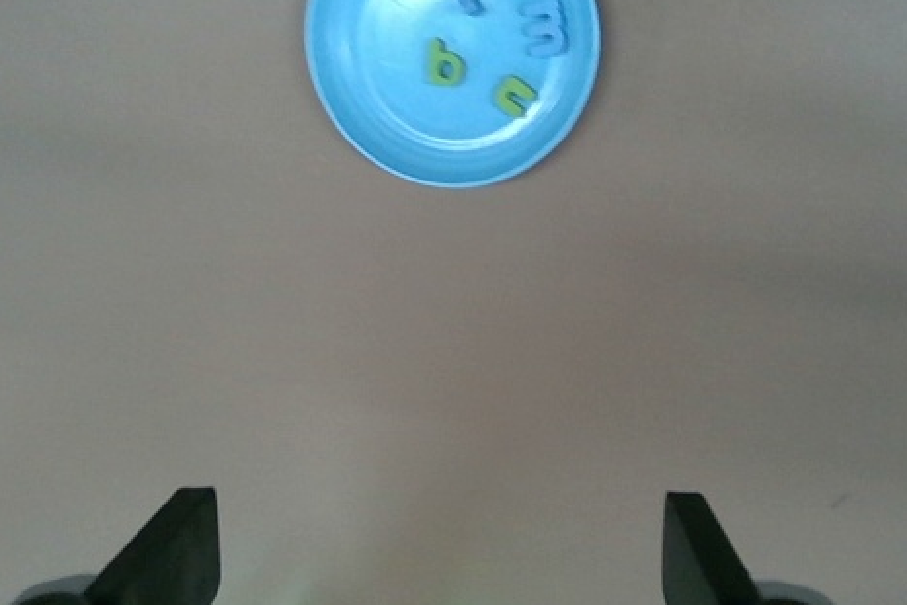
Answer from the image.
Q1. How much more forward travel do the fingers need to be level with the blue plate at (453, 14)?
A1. approx. 37.8 centimetres

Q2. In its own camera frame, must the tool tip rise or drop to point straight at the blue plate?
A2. up

